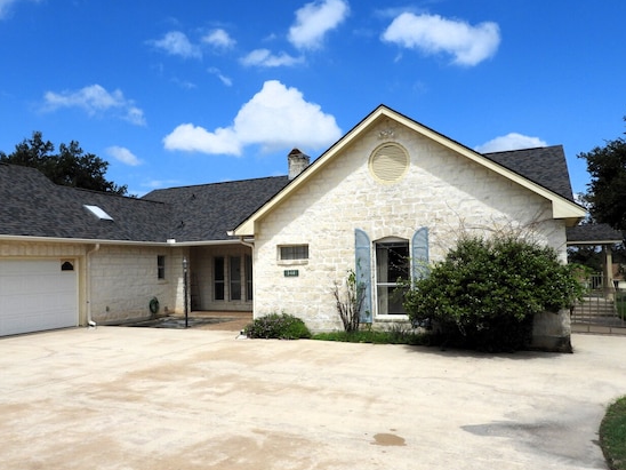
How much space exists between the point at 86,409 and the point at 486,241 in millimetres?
9126

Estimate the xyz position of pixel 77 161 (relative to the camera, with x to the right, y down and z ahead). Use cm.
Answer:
(-2182, -675, 4588)

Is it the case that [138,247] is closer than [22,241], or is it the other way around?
[22,241]

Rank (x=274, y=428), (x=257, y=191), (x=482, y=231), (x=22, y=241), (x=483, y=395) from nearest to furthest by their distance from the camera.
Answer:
1. (x=274, y=428)
2. (x=483, y=395)
3. (x=482, y=231)
4. (x=22, y=241)
5. (x=257, y=191)

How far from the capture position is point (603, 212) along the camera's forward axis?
18764 millimetres

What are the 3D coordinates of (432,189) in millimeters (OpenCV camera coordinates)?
(2938, -1122, 12599)

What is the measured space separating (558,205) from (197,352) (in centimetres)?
861

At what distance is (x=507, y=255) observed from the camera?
10.7m

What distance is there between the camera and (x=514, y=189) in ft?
38.9

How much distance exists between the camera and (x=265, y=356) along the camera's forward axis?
10818mm

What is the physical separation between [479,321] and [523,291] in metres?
1.13

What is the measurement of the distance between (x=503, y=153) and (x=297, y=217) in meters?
7.56

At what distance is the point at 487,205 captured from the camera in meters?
12.1

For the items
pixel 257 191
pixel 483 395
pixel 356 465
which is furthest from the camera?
pixel 257 191

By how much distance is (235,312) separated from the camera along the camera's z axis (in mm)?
20599

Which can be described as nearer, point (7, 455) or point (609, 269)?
point (7, 455)

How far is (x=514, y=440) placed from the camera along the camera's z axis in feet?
18.5

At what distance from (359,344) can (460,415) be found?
5779mm

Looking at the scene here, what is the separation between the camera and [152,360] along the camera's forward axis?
34.3ft

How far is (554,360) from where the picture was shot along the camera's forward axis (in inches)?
400

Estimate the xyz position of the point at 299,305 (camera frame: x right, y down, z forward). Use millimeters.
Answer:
(-370, 1965, 13891)

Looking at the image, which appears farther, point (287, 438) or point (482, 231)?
point (482, 231)

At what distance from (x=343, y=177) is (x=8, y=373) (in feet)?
29.1
